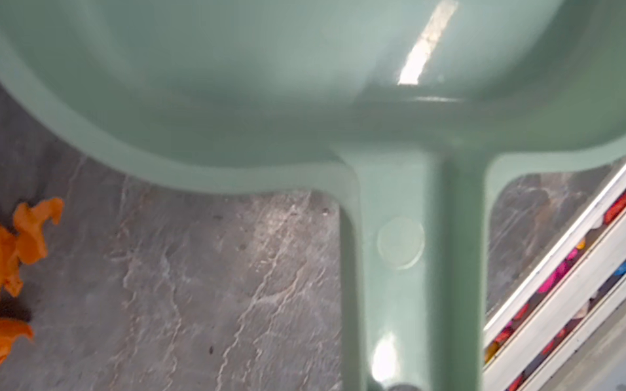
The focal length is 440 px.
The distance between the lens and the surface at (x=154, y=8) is 10 cm.
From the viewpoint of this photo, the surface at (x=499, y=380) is 21 cm away.
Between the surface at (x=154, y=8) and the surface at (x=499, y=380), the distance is 20 cm.
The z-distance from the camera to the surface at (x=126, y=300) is 14 cm.
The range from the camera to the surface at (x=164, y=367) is 16 cm.
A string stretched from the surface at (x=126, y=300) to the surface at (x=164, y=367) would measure 3 cm.
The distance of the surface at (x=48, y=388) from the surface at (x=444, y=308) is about 14 cm.
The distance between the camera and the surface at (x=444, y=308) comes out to 9 cm.
